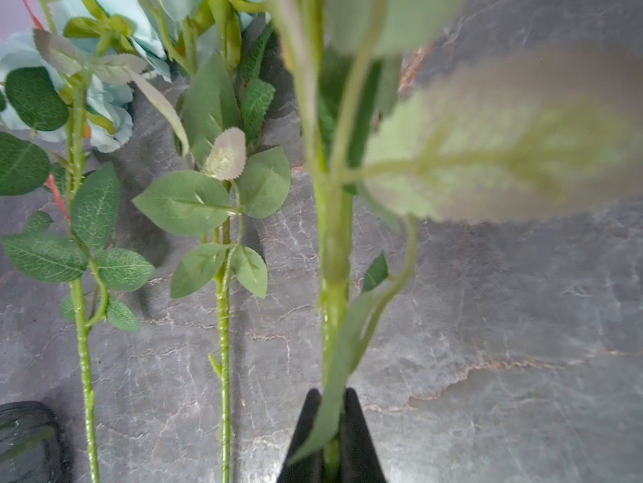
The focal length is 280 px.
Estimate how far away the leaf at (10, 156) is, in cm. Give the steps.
True span ≈ 3.5 cm
Endpoints: (10, 134), (10, 195)
Span in pixels = 195 - 134 = 61 px
Depth = focal length · true span / span in pixels = 280 · 3.5 / 61 = 16.1 cm
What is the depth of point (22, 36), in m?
0.171
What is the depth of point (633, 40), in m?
0.104
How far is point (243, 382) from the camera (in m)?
0.170
